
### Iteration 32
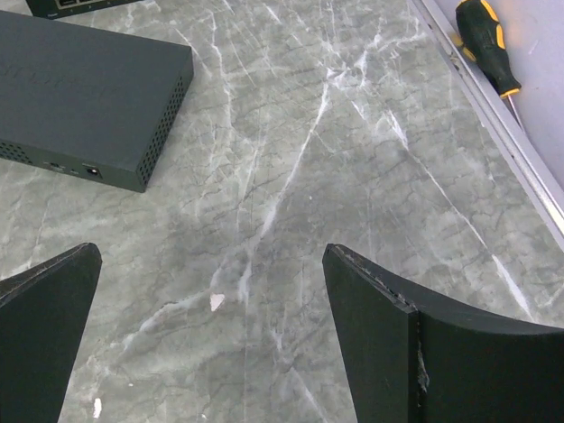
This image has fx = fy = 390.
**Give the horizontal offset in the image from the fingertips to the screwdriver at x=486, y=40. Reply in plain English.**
Close to 20.3 centimetres right.


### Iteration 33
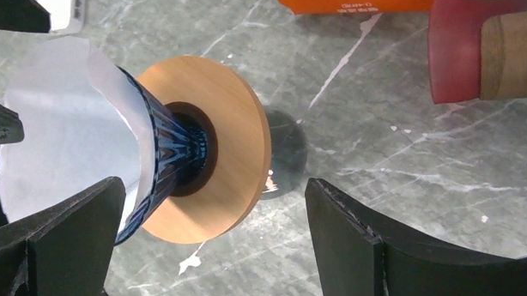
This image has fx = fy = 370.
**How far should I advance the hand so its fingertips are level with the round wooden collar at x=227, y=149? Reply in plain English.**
Around 5.6 centimetres to go.


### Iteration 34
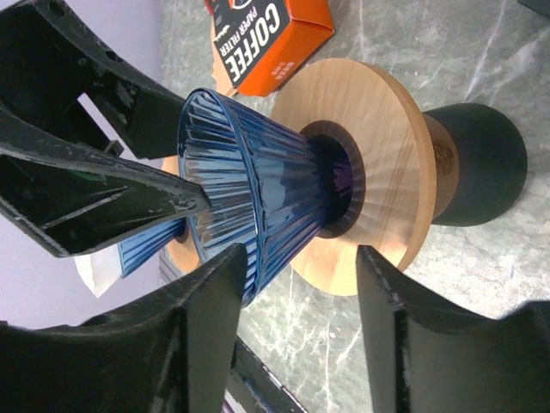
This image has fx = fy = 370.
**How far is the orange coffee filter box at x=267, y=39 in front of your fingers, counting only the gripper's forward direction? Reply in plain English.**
The orange coffee filter box at x=267, y=39 is 28.9 centimetres ahead.

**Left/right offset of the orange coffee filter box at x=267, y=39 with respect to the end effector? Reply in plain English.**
Maybe 4.4 centimetres left.

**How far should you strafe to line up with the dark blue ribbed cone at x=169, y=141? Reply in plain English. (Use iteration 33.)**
That's 2.4 centimetres left.

